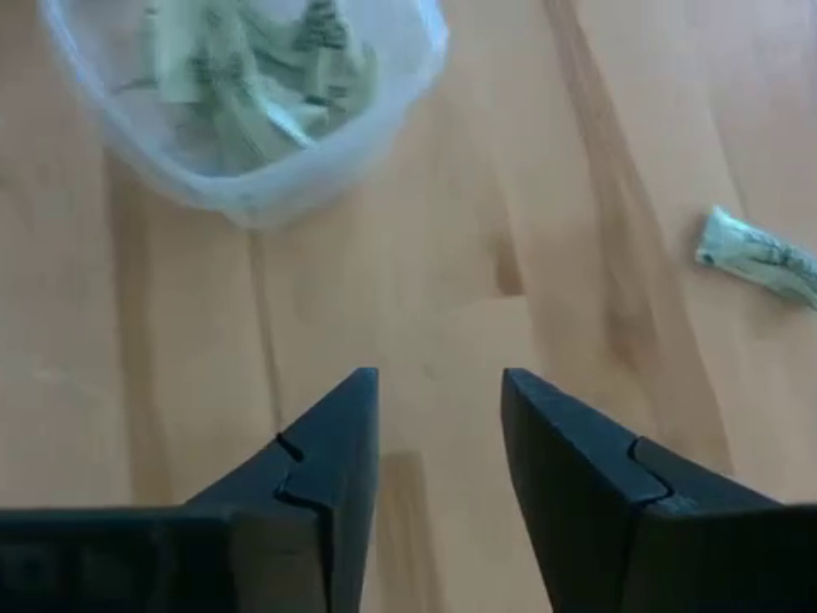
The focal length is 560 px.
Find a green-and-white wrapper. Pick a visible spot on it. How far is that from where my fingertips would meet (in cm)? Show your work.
Where the fingertips would meet: at (453, 400), depth ≈ 10.9 cm
Green-and-white wrapper: at (741, 249), depth ≈ 18.8 cm
Ahead = object depth − fingertip depth = 18.8 − 10.9 = 7.9 cm
Right of the fingertips ≈ 10.6 cm
Down from the fingertips ≈ -3.8 cm
Total distance = √(ahead² + right² + down²) = √(7.9² + 10.6² + (-3.8)²) = 13.8 cm
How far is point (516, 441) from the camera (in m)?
0.097
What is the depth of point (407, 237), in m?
0.187
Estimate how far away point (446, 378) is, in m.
0.180
